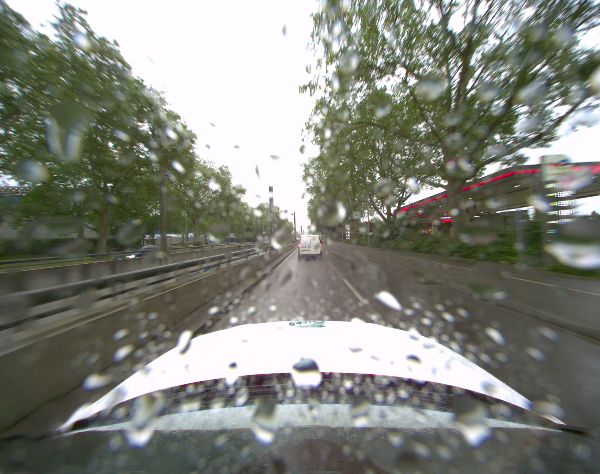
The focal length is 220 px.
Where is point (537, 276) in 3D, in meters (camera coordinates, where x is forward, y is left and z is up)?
(6.70, -6.96, -1.21)

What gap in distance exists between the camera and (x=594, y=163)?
589 inches

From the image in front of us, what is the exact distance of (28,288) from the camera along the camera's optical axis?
8071 mm

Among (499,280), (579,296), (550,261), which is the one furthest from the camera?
(550,261)

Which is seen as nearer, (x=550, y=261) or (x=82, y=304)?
(x=550, y=261)

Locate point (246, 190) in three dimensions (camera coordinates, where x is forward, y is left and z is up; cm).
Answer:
(4720, 1210, 930)

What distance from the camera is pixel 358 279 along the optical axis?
319 inches

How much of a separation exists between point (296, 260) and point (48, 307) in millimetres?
11568

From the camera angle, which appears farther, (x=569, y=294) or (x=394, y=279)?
(x=394, y=279)

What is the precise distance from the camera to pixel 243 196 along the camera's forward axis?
156 feet

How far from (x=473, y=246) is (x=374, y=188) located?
25571 millimetres

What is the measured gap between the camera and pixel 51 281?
8773 mm

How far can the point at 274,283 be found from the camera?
7.73 metres

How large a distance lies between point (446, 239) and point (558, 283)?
9.65 meters

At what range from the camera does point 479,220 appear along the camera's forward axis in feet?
89.0

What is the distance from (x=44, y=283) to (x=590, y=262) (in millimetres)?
18609

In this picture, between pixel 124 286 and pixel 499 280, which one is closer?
pixel 499 280

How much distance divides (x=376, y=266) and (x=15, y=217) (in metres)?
31.9

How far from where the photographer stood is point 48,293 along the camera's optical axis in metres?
8.64

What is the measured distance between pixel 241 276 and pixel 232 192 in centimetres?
4121

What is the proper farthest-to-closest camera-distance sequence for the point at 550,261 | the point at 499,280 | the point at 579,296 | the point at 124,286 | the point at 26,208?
1. the point at 26,208
2. the point at 124,286
3. the point at 550,261
4. the point at 499,280
5. the point at 579,296

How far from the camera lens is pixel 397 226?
976 inches

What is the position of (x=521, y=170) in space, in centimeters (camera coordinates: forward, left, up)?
(1252, -1211, 359)
